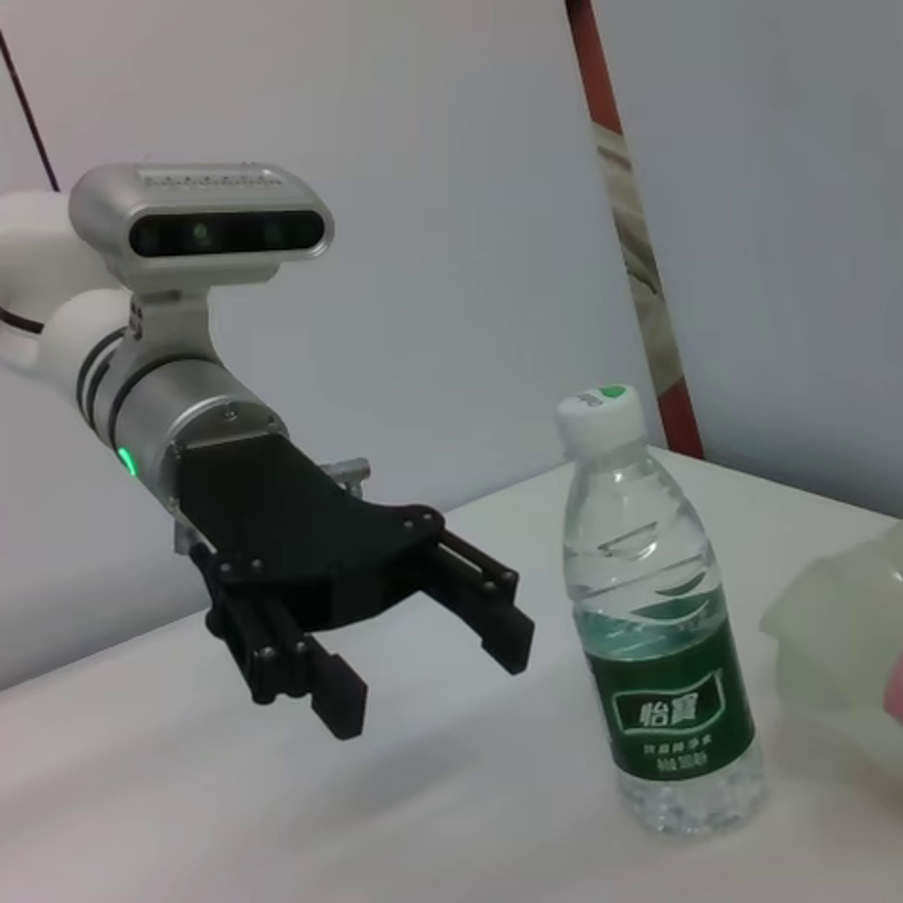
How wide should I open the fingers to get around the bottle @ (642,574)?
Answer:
Around 5.7 cm, I'd say.
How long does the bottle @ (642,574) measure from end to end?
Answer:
Looks like 18.0 cm.
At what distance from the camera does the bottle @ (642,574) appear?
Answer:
I'd say 42.6 cm.
